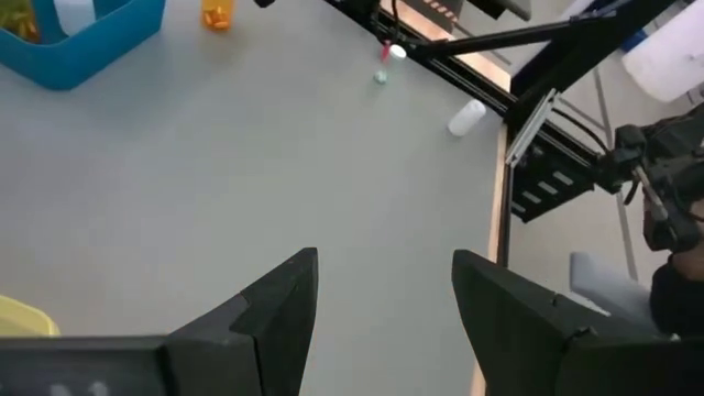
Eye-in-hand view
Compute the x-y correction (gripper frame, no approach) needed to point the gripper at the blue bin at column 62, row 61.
To center the blue bin at column 62, row 61 on the tool axis, the gripper moves 28.7 cm to the left and 6.6 cm up.
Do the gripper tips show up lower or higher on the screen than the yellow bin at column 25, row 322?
In the picture, the gripper tips appear higher than the yellow bin at column 25, row 322.
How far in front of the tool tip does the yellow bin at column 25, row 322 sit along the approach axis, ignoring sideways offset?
Approximately 10.4 cm.
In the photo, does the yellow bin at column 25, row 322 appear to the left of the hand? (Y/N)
Y.
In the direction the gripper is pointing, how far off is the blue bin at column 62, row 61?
That'd be 25.9 cm.
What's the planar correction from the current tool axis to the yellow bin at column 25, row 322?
Shift 23.9 cm to the left and 10.7 cm down.
